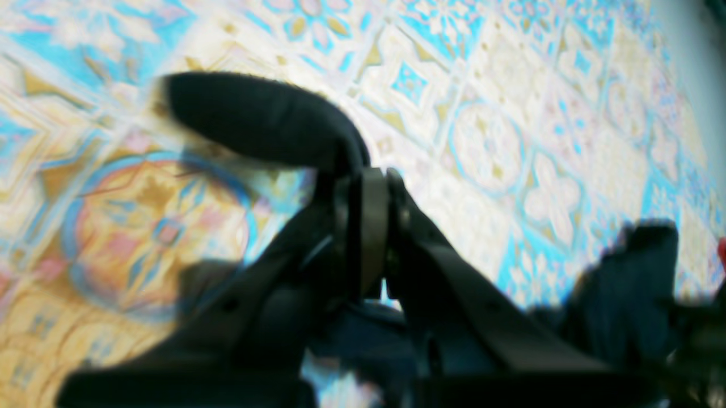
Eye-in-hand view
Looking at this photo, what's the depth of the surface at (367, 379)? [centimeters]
17.7
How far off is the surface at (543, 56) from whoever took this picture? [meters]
0.324
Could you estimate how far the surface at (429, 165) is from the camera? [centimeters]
23.6
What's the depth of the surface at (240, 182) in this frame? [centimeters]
17.6
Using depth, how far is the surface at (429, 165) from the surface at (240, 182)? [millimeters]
135
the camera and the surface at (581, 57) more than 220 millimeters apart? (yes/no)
yes
